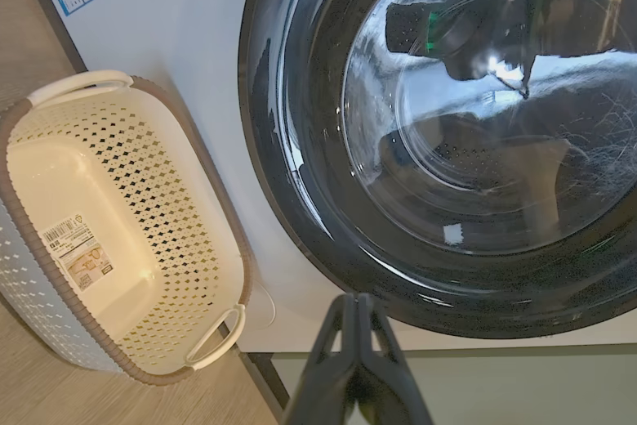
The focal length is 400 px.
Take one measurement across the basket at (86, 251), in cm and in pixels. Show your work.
Physical size ≈ 24.8 cm
Edge pixels: (10, 303), (213, 166)
Size in pixels = √((213 - 10)² + (303 - 166)²) = 245 px
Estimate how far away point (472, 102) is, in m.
0.39
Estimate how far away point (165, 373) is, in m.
0.40
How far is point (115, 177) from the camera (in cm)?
50.6
